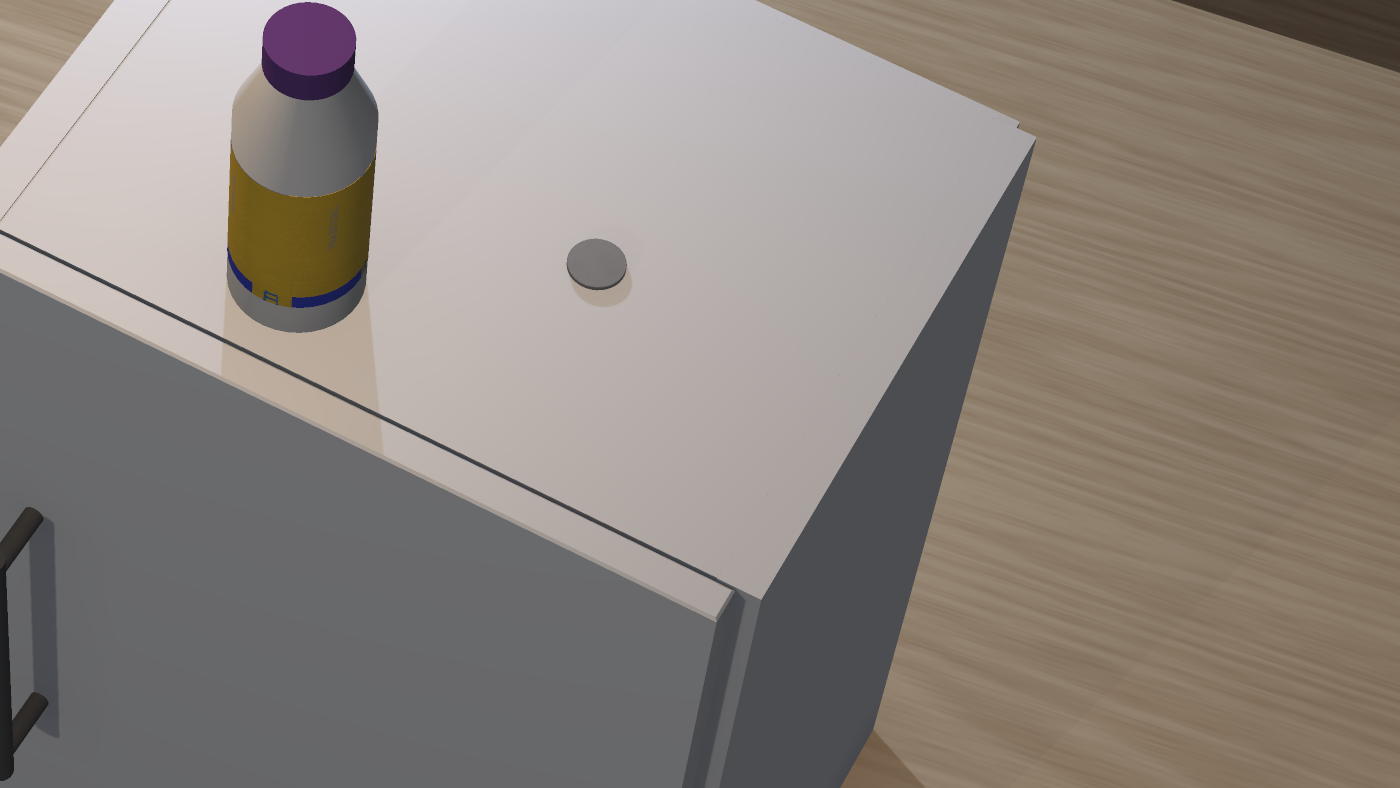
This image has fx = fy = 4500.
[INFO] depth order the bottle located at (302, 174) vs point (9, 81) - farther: point (9, 81)
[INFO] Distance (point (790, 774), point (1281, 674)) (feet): 1
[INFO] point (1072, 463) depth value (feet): 7
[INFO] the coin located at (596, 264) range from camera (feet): 5
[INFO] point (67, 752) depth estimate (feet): 6
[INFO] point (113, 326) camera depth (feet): 5
